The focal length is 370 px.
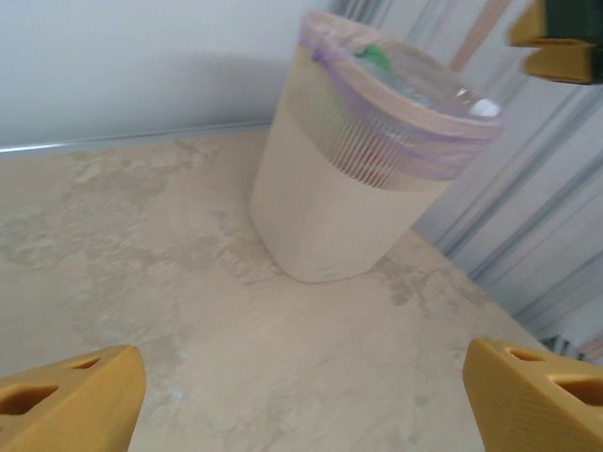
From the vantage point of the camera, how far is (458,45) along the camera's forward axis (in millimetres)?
691

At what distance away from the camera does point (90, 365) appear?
8.0 cm

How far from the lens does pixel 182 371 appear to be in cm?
38.6

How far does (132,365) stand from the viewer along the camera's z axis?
89 mm

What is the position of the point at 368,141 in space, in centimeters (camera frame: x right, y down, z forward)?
(7.4, -8.6, 38.4)

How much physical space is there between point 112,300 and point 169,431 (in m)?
0.156

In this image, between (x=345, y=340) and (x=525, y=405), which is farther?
(x=345, y=340)

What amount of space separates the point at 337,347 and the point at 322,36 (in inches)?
14.84

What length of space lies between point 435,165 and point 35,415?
16.66 inches

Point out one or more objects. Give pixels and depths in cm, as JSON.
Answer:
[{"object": "purple liner", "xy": [415, 151], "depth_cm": 38.8}, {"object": "bin", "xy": [330, 217], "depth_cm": 45.9}]

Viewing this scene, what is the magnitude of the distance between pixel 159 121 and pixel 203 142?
0.415 ft

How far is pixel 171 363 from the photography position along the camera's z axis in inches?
15.25

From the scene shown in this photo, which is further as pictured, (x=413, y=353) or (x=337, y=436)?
(x=413, y=353)

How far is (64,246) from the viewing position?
1.432 ft

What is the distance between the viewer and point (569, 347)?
2.233 ft

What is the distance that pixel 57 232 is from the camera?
17.58 inches

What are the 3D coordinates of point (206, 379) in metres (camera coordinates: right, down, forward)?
(-0.097, 0.166, 0.390)

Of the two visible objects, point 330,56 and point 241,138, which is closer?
point 330,56
